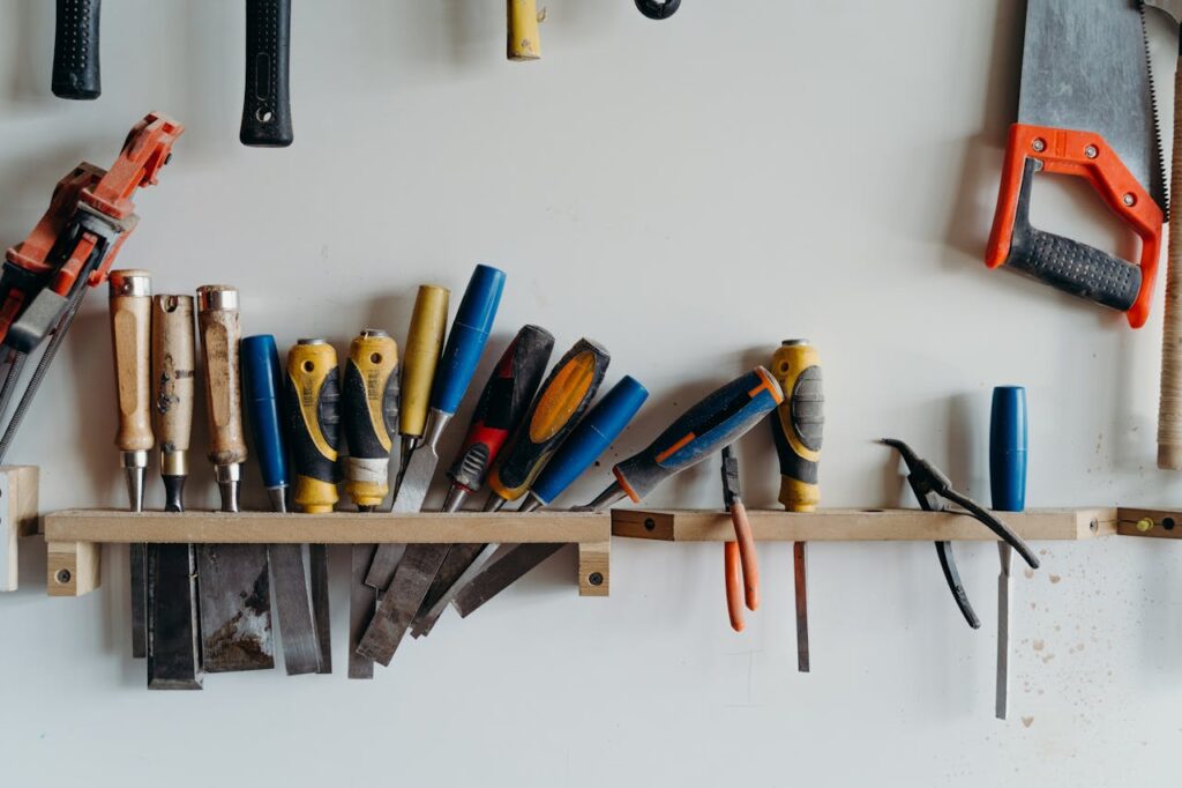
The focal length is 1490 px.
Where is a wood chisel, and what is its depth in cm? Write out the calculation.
Pixel: (425, 468)
Edge pixels: (379, 659), (485, 265)
Size in pixels = sqrt((485 - 379)^2 + (659 - 265)^2) = 408 px
Physical size: about 27.5 cm
Depth = focal length * physical size / size in pixels = 1490 * 27.5 / 408 = 100.4 cm
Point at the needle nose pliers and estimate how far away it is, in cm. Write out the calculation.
Pixel: (936, 502)
Edge pixels: (891, 438), (979, 625)
Size in pixels = sqrt((979 - 891)^2 + (625 - 438)^2) = 207 px
Physical size: about 14.2 cm
Depth = focal length * physical size / size in pixels = 1490 * 14.2 / 207 = 102.2 cm
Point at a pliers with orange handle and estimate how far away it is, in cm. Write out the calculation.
Pixel: (739, 548)
Edge pixels: (730, 446), (741, 631)
Size in pixels = sqrt((741 - 730)^2 + (631 - 446)^2) = 185 px
Physical size: about 12.3 cm
Depth = focal length * physical size / size in pixels = 1490 * 12.3 / 185 = 99.1 cm
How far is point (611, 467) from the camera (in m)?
1.05
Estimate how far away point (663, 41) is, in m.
1.04
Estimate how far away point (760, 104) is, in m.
1.05
